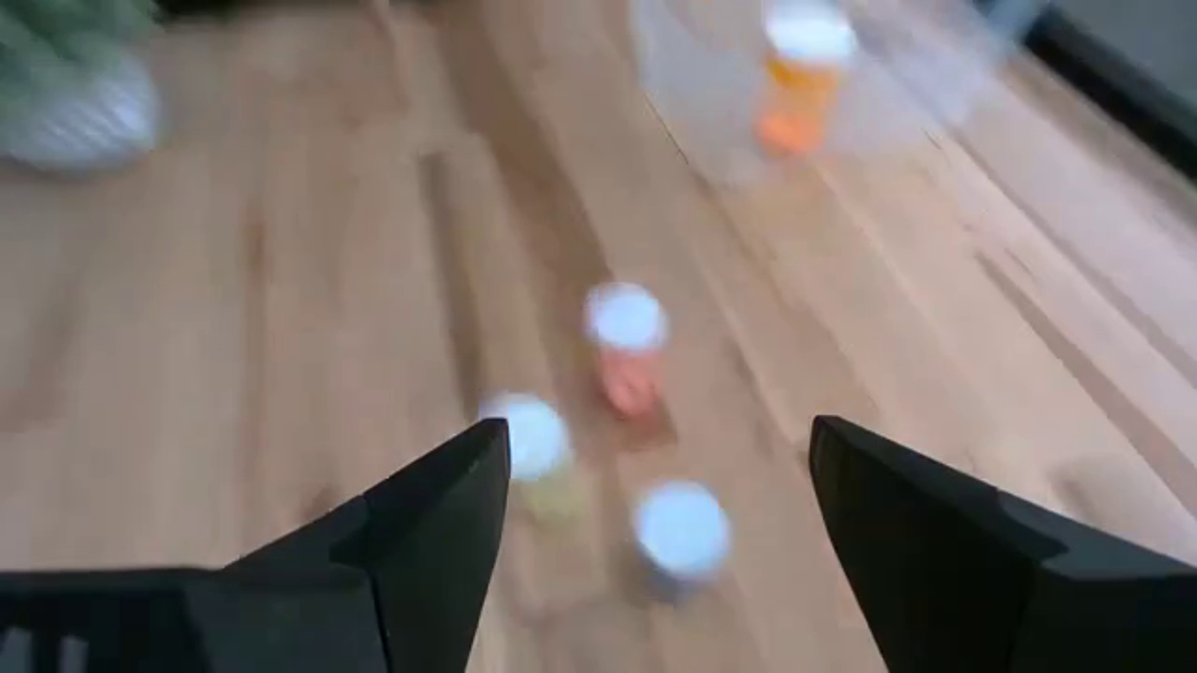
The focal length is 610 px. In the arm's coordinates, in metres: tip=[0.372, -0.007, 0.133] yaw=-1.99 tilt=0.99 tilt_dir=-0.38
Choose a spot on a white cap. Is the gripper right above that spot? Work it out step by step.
White cap: pixel (683, 529)
Spot straight below the gripper: (669, 563)
Offset right in the image ~ 0.004 m
Offset up in the image ~ 0.010 m
Image right, in the arm's axes = (cos(yaw), sin(yaw)) = (cos(-1.99), sin(-1.99)) = (-0.407, -0.913)
Image up, in the arm's axes = (-sin(yaw), cos(yaw)) = (0.913, -0.407)
Move = offset right * image right + offset up * image up = 0.004 * (-0.407, -0.913) + 0.010 * (0.913, -0.407) = (0.008, -0.008) m
Goal = tip + move = (0.372, -0.007) + (0.008, -0.008) = (0.380, -0.015) m
Length of the move = sqrt(0.008**2 + (-0.008)**2) = 0.011 m
Lined up (within 0.02 m)? 0.011 < 0.02, so yes
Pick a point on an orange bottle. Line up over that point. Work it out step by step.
Orange bottle: pixel (808, 28)
Spot straight below the gripper: (669, 563)
Offset right in the image ~ 0.084 m
Offset up in the image ~ 0.254 m
Image right, in the arm's axes = (cos(yaw), sin(yaw)) = (cos(-1.99), sin(-1.99)) = (-0.407, -0.913)
Image up, in the arm's axes = (-sin(yaw), cos(yaw)) = (0.913, -0.407)
Move = offset right * image right + offset up * image up = 0.084 * (-0.407, -0.913) + 0.254 * (0.913, -0.407) = (0.198, -0.180) m
Goal = tip + move = (0.372, -0.007) + (0.198, -0.180) = (0.570, -0.187) m
Length of the move = sqrt(0.198**2 + (-0.180)**2) = 0.268 m
Lined up before the move (within 0.02 m)? 0.268 >= 0.02, so no
